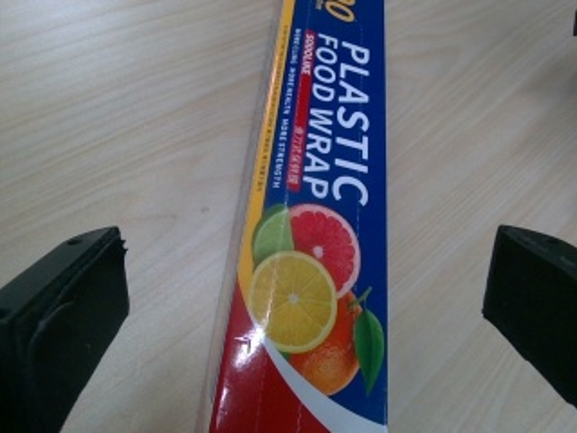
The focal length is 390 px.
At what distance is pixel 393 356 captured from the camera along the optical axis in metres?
0.18

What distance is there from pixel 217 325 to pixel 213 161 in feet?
0.27

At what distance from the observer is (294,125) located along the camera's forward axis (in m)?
0.15

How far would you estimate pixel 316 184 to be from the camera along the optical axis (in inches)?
5.51

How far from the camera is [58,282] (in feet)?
0.21

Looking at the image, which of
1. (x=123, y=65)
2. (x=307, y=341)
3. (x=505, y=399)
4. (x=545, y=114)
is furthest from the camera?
(x=545, y=114)

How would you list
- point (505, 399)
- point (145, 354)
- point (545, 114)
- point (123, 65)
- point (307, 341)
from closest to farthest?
point (307, 341), point (145, 354), point (505, 399), point (123, 65), point (545, 114)

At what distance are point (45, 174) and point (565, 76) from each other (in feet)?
1.18

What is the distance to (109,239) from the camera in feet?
0.27

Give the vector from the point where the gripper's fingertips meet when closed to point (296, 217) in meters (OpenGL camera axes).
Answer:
(-0.001, 0.007, -0.019)

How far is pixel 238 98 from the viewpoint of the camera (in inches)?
8.62

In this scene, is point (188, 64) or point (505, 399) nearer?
point (505, 399)

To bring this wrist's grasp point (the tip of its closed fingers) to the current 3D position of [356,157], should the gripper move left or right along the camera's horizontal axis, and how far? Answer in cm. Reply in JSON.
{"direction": "right", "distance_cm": 2.2}

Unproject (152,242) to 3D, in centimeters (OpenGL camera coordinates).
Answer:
(-6.1, -1.2, -17.3)

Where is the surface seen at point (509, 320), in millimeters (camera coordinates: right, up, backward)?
(49, -23, -89)

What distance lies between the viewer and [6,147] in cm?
17.3

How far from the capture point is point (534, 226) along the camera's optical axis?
235 mm

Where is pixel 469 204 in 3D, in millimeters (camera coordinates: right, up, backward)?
(103, 7, -229)

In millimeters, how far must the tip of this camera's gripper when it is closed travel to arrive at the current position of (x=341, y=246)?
24

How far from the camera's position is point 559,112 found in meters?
0.29

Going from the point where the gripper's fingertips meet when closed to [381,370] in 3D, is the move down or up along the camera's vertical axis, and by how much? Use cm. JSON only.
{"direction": "down", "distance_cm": 3.9}

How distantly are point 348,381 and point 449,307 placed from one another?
0.339ft

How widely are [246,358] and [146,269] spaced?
0.252 ft

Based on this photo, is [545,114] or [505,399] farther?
[545,114]

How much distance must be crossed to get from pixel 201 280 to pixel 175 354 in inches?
1.27

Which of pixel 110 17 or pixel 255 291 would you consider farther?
pixel 110 17
